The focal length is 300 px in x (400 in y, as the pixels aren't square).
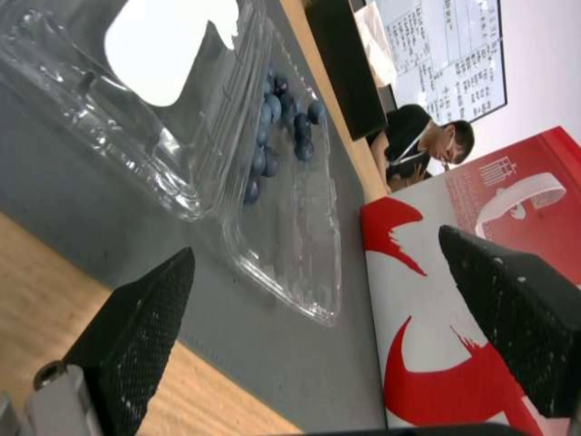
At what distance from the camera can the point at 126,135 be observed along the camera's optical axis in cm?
13.9

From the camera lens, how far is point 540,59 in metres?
2.298

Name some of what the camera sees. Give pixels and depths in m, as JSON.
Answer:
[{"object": "tray", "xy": [290, 199], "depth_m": 0.277}, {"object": "lid", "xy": [163, 61], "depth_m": 0.137}]

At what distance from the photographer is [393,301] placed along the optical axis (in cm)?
40.6

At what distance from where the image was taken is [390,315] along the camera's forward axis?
403 millimetres

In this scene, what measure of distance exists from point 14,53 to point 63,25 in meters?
0.026

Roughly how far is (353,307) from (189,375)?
0.254 meters

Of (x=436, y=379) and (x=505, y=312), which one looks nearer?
(x=505, y=312)

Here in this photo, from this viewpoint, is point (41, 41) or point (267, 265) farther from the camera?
point (267, 265)

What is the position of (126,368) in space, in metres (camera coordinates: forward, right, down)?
(0.071, -0.040, 0.027)

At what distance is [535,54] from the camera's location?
2280 millimetres

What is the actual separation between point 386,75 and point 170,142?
54.4 cm

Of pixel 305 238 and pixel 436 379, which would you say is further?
pixel 436 379

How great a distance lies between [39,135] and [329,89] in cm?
51.7

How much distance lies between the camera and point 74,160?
115 mm

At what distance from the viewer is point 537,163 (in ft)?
1.222

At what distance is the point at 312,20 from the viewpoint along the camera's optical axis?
543 millimetres

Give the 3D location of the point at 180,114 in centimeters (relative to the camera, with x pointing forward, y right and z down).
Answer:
(16.9, -6.4, -4.6)
